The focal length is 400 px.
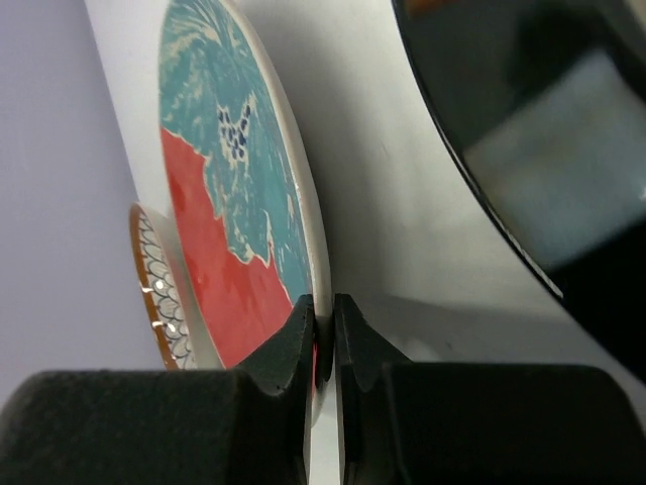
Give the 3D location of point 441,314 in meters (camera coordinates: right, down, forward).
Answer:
(0.036, 0.022, 0.126)

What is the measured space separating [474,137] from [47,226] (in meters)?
0.61

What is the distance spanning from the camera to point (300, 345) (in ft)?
0.32

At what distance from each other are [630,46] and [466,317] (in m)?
0.08

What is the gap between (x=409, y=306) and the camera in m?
0.14

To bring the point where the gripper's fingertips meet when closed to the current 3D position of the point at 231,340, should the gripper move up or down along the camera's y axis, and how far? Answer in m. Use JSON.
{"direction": "down", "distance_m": 0.038}

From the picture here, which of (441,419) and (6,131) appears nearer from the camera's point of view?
(441,419)

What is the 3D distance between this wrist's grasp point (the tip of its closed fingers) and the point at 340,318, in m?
0.03

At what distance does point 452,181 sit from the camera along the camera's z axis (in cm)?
11.2

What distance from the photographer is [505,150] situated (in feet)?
0.25

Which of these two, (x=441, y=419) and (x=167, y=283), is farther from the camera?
(x=167, y=283)

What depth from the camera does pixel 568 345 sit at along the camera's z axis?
9.5 centimetres

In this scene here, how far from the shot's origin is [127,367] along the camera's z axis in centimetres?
57.5

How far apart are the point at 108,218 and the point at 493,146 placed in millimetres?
607

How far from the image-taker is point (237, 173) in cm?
20.6

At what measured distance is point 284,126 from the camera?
13.1 centimetres

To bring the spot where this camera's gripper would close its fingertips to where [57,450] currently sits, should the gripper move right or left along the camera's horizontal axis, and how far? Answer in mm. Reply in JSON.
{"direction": "left", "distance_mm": 19}

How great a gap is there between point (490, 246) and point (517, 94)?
1.75 inches

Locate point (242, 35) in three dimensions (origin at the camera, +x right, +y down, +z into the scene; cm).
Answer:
(-3.1, -7.6, 14.2)

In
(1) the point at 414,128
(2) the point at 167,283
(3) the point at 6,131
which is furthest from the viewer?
(3) the point at 6,131

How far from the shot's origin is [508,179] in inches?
2.97

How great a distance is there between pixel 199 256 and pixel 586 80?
249 millimetres

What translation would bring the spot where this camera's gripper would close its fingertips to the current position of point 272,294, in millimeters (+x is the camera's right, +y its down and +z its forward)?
(-26, 2, 54)

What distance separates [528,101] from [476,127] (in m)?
0.01

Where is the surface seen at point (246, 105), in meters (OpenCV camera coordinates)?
(-0.036, -0.062, 0.176)

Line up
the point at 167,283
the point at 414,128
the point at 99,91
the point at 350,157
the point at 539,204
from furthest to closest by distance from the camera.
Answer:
the point at 99,91
the point at 167,283
the point at 350,157
the point at 414,128
the point at 539,204

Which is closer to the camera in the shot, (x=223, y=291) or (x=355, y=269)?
(x=355, y=269)
